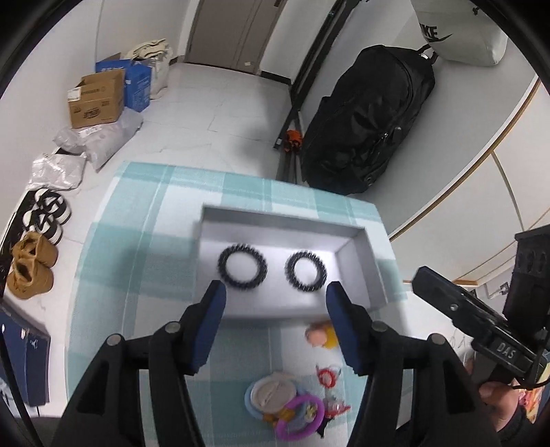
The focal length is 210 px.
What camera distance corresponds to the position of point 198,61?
63.02 inches

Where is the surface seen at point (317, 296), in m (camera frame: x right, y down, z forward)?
(0.048, 0.072, 0.232)

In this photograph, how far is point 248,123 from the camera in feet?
3.840

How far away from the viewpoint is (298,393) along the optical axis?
157mm

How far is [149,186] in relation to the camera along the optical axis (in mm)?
235

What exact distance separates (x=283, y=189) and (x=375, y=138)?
9.64 inches

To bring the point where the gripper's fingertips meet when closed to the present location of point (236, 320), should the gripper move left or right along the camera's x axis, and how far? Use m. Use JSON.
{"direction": "left", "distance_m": 0.029}

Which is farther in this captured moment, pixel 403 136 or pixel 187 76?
pixel 187 76

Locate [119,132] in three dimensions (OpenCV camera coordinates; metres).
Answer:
(-0.698, -0.460, 0.680)

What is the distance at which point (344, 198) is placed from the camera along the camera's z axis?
1.160ft

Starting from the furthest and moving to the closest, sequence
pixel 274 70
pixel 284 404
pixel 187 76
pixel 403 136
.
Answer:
pixel 274 70
pixel 187 76
pixel 403 136
pixel 284 404

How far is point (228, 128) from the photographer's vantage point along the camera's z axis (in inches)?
42.45

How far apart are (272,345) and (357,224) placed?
9.19 inches

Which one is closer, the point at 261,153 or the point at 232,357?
the point at 232,357

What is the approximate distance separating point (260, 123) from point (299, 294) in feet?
4.115

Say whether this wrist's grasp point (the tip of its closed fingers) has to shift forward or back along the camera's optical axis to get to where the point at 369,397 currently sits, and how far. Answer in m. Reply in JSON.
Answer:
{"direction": "back", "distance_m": 0.088}

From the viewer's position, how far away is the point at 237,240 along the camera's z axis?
0.743 ft

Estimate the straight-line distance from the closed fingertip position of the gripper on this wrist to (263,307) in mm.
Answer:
84

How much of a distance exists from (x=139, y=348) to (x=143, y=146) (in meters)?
1.042

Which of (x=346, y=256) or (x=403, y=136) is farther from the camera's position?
(x=403, y=136)

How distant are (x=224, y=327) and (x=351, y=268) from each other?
0.161m

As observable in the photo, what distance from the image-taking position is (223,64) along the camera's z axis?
5.484ft

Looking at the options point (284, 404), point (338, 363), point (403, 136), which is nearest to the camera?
point (284, 404)

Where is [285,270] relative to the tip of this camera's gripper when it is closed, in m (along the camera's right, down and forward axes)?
(0.012, 0.006, 0.107)

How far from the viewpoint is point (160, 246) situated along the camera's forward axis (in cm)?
20.3

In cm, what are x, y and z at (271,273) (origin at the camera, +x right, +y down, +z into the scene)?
(-0.4, 4.3, 23.0)

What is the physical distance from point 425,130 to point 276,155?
2.708 ft
